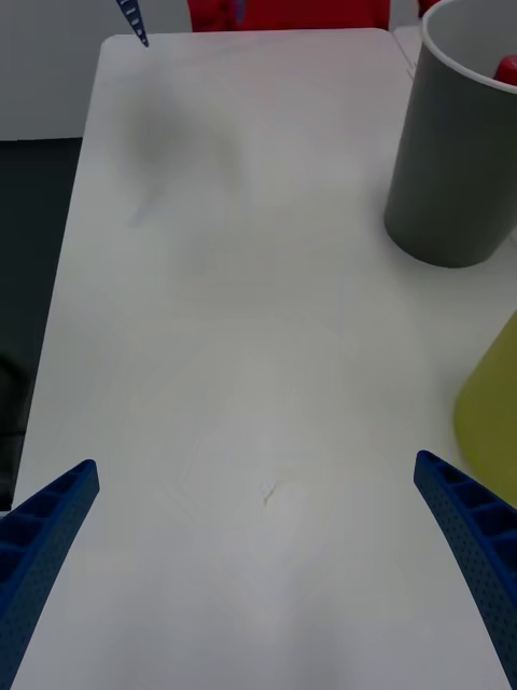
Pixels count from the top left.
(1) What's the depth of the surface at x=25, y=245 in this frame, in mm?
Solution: 1583 millimeters
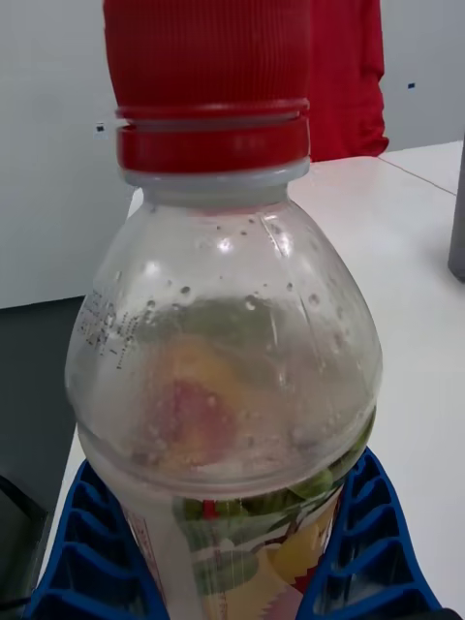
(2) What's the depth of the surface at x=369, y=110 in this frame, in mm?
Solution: 928 millimeters
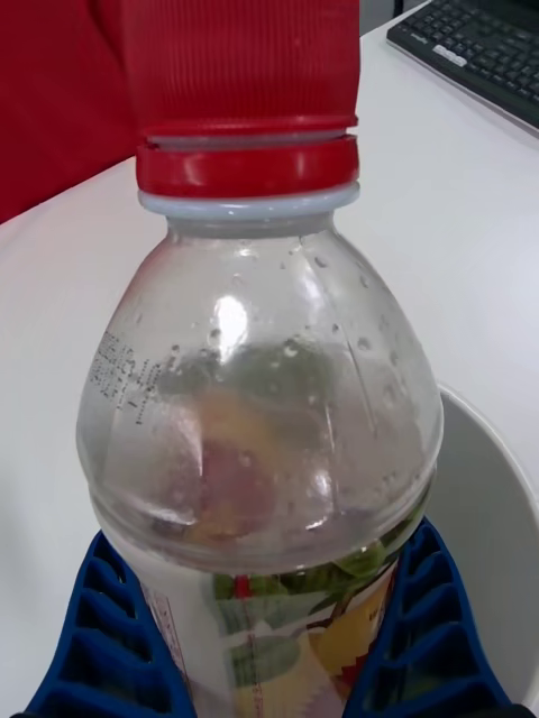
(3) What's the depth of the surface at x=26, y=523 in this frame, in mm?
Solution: 459 millimeters
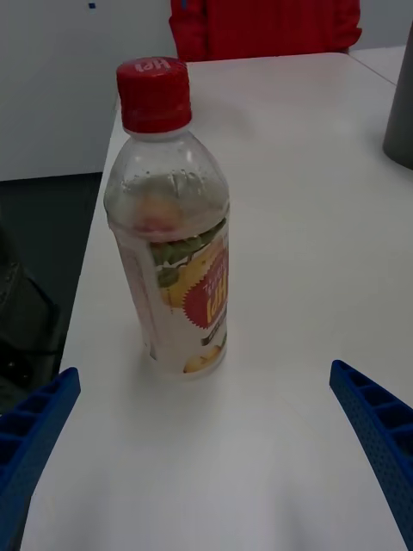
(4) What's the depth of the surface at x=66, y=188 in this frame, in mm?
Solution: 1941 millimeters
